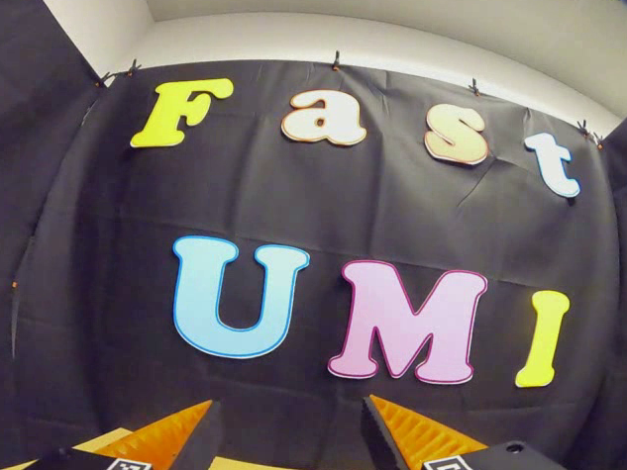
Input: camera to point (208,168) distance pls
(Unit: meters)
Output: About 0.828 meters.
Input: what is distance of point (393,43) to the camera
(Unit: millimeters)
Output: I'd estimate 1148 millimeters.
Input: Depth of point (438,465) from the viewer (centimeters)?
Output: Roughly 6.2 centimeters from the viewpoint.
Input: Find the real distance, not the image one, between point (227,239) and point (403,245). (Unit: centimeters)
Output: Close to 43.2 centimeters.
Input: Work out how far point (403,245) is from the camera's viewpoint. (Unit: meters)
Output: It's roughly 0.744 meters from the lens.
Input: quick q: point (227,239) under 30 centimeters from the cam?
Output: no
